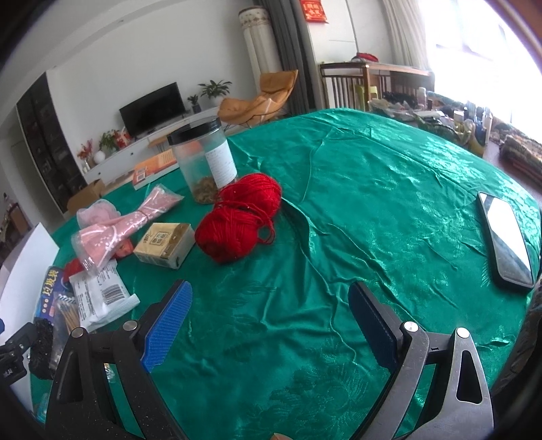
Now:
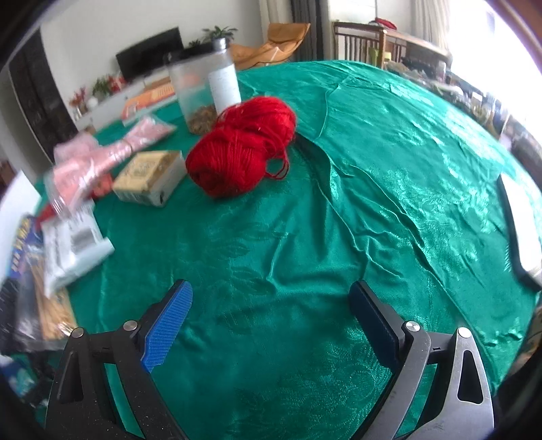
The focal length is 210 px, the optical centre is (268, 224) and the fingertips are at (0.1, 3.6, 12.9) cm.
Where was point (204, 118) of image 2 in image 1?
[207, 189]
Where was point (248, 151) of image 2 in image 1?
[241, 226]
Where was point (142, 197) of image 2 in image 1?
[161, 261]
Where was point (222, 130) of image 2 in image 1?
[220, 210]
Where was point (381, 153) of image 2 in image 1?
[356, 207]
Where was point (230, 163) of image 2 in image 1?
[228, 237]
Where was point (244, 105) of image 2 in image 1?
[236, 186]
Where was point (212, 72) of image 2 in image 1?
[209, 151]
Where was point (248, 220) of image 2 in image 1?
[246, 279]
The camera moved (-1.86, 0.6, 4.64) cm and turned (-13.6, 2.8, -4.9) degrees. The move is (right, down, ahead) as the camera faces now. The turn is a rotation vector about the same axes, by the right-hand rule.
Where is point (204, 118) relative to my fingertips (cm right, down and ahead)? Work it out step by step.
Same point in image 1: (207, 189)
Lens distortion: too large to triangulate
Depth by eye ≈ 23.4 cm
Right of the camera ≈ -8.1 cm
Down from the camera ≈ -13.4 cm
Offset = (right, down, depth) - fingertips = (-8.1, -13.4, 23.4) - (0.1, 3.6, 12.9) = (-8.2, -17.0, 10.5) cm
If I closed now, would that point be between the fingertips? no
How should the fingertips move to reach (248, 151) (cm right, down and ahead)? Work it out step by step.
Same point in image 1: (241, 226)
Lens distortion: too large to triangulate
Depth by eye ≈ 14.5 cm
Right of the camera ≈ -1.4 cm
Down from the camera ≈ -5.3 cm
Offset = (right, down, depth) - fingertips = (-1.4, -5.3, 14.5) - (0.1, 3.6, 12.9) = (-1.5, -8.9, 1.6) cm
If I closed now, would that point be between the fingertips? no
